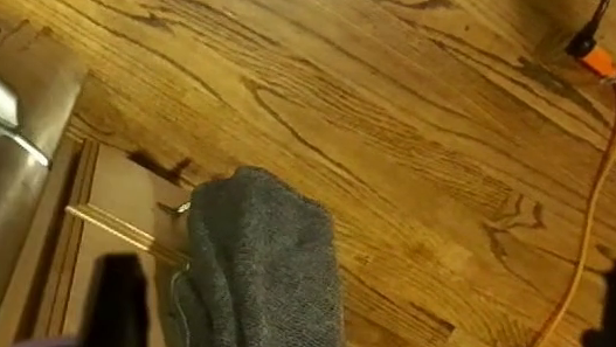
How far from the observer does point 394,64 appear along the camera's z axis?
1.266 m

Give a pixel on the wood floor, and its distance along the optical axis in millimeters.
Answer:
(422, 181), 1321 millimeters

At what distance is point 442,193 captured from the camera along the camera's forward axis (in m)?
1.333

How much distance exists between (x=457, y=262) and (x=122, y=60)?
60.3 cm

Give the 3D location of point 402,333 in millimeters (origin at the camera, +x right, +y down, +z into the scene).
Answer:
(150, 257, 1385)

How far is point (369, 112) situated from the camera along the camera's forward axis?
4.192ft

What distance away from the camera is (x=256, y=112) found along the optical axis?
49.03 inches

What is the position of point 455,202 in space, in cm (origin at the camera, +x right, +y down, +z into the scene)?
(22.2, 4.6, 134.0)

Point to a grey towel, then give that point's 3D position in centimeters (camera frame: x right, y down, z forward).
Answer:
(269, 310), at (-2.8, 9.8, 61.0)

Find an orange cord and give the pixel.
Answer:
(595, 193)

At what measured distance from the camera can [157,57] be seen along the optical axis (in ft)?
3.925

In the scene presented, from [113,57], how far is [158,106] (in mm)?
93

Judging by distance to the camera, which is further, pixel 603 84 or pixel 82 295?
pixel 603 84

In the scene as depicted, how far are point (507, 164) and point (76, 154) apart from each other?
2.179 ft

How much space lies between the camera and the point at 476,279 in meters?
1.382

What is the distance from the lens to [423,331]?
1.391 meters

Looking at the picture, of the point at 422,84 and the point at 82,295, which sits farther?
the point at 422,84

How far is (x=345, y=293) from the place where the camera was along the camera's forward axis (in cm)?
134.8

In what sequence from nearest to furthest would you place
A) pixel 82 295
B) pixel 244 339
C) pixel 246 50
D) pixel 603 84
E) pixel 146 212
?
pixel 244 339
pixel 82 295
pixel 146 212
pixel 246 50
pixel 603 84

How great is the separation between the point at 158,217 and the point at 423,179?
1.725 ft
